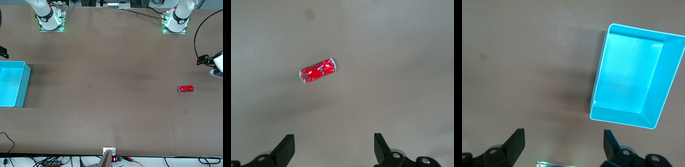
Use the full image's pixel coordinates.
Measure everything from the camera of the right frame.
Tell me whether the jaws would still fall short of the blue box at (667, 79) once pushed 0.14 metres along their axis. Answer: Yes.
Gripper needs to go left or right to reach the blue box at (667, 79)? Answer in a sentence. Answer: Compared with the jaws, the blue box at (667, 79) is off to the right.
